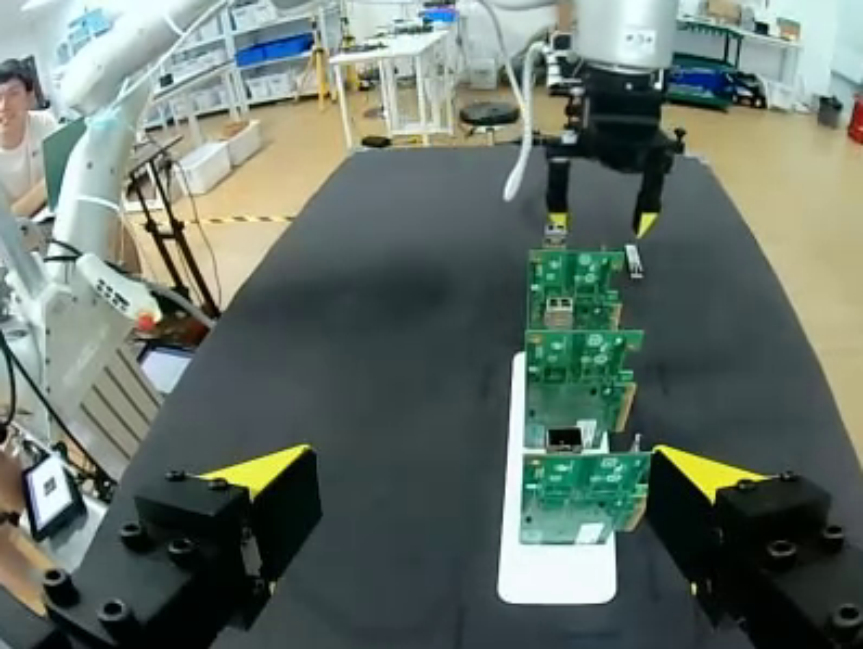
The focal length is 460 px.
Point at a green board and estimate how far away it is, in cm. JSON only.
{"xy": [575, 296], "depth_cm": 32.2}
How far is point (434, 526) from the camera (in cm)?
29.9
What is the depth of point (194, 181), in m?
2.447
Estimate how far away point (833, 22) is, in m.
2.978
